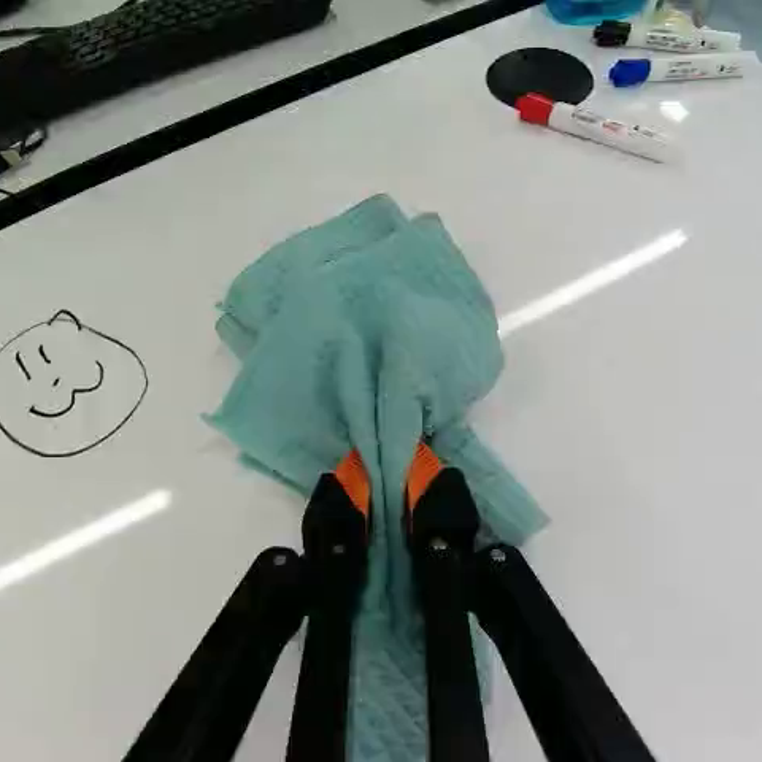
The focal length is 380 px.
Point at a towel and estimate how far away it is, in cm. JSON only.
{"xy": [359, 326], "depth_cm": 18.6}
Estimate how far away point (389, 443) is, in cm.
15.5
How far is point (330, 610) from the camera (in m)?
0.11
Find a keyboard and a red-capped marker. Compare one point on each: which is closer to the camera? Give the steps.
Keyboard: at (37, 91), depth: about 31.7 cm
Red-capped marker: at (640, 142), depth: about 27.4 cm
Comparison: 27.4 < 31.7
Closer: red-capped marker
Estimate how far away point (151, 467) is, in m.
0.22
